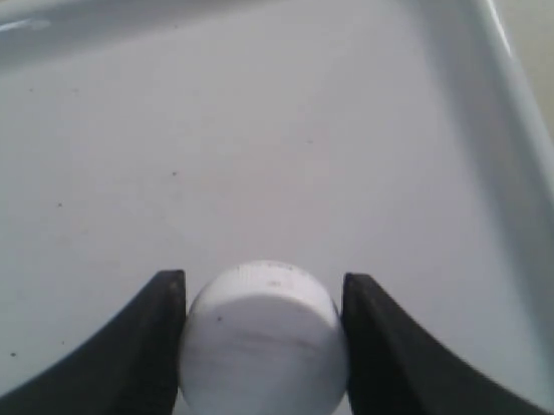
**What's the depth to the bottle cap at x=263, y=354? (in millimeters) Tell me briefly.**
I'd estimate 98 mm.

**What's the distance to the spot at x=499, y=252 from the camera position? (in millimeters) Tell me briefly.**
About 150 mm from the camera.

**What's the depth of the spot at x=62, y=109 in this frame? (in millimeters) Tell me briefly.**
That's 155 mm.

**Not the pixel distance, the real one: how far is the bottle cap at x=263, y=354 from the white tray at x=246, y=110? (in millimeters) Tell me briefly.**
They're about 83 mm apart.

